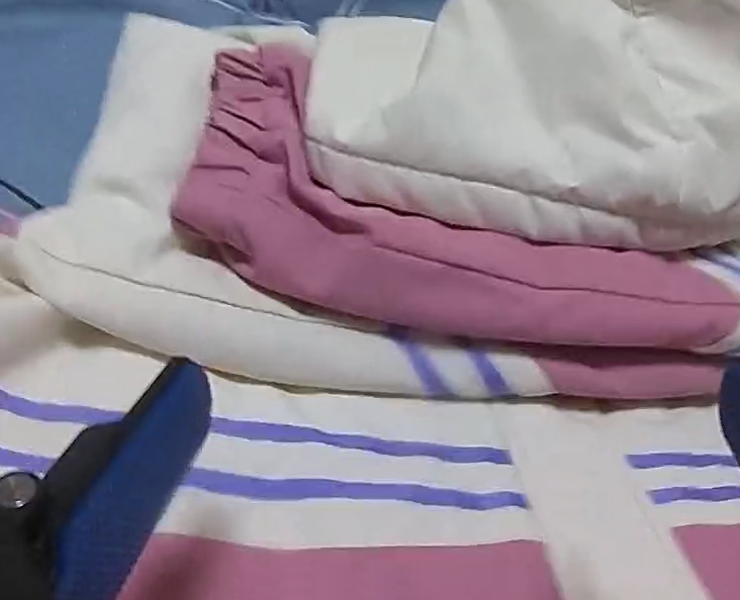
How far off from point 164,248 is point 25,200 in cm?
9.1

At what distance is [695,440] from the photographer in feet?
0.821

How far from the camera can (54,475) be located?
81 mm

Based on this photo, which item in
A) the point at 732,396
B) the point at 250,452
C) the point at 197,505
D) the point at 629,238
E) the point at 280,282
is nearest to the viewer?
the point at 732,396

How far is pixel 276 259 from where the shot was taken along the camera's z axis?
212 mm

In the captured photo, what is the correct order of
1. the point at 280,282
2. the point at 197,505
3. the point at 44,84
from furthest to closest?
the point at 44,84, the point at 280,282, the point at 197,505

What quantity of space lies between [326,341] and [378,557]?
0.080 meters

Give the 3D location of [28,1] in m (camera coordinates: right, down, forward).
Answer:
(-0.250, -0.193, 0.354)

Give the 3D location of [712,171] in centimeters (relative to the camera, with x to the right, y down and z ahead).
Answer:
(14.8, -5.2, 23.6)

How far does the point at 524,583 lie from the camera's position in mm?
176

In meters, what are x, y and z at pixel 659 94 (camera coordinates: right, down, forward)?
(0.124, -0.086, 0.235)

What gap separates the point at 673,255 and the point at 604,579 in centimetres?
14.6

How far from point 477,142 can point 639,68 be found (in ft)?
0.274

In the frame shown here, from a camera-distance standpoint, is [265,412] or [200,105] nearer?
[265,412]

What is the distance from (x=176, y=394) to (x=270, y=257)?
0.108 metres

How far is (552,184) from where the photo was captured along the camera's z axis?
23.1 cm

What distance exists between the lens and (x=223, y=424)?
0.196 metres

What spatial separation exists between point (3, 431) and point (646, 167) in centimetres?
25.2

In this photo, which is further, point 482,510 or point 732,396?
point 482,510

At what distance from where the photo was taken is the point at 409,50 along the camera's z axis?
0.307 m

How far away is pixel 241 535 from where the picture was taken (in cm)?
16.7

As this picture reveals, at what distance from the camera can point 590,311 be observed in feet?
0.737

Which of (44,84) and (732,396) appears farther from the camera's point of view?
(44,84)
